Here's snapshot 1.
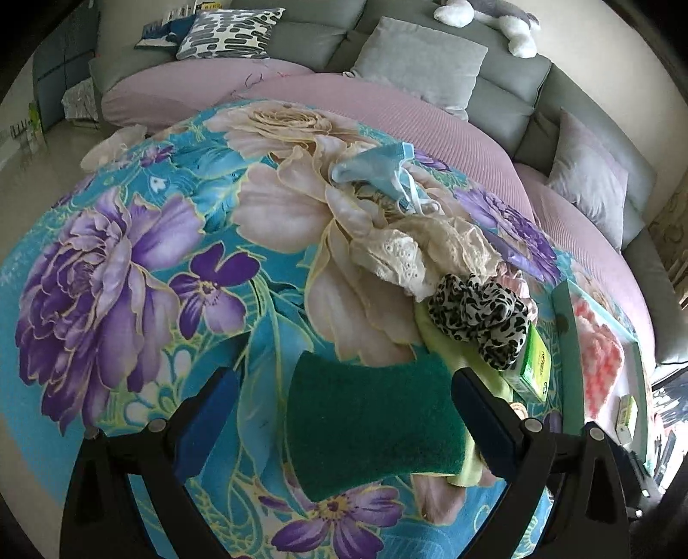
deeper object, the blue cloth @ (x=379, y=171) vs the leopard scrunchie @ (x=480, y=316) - The blue cloth
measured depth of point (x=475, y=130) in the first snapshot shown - 22.6 inches
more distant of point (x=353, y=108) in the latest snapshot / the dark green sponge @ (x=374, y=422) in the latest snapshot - Point (x=353, y=108) in the latest snapshot
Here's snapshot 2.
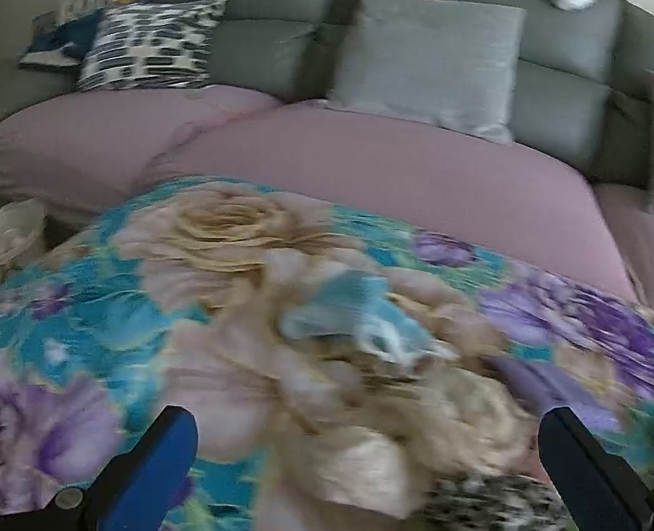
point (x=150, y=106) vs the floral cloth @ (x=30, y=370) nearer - The floral cloth @ (x=30, y=370)
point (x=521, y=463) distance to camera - 7.3 inches
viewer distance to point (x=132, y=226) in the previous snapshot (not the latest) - 6.5 inches
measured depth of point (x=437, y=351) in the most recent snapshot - 10.8 inches
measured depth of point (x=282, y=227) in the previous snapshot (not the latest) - 8.0 inches
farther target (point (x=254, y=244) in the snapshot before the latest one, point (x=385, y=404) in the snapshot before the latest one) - Point (x=254, y=244) in the snapshot before the latest one
